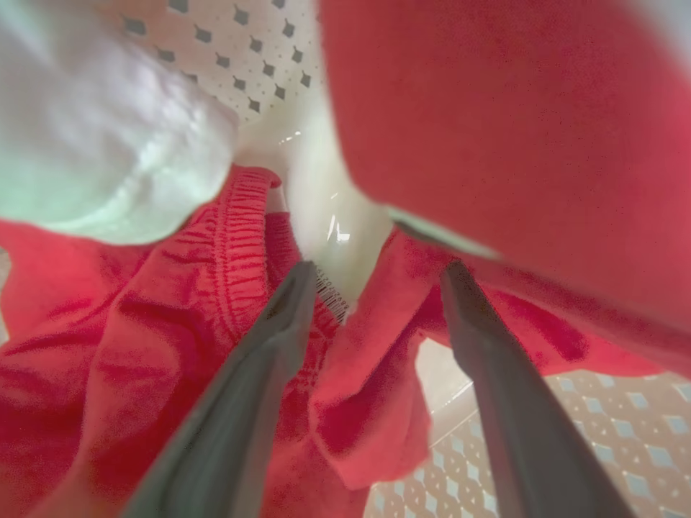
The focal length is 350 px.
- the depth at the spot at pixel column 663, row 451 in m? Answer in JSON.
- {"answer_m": 0.118}
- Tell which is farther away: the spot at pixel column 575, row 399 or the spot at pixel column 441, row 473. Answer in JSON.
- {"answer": "spot at pixel column 441, row 473"}
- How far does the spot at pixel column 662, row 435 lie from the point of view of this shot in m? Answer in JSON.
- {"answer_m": 0.121}
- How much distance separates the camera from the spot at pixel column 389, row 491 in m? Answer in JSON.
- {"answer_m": 0.199}
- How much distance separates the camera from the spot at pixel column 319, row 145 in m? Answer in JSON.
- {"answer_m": 0.188}
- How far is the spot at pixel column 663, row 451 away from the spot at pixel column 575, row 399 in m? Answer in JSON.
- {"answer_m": 0.043}
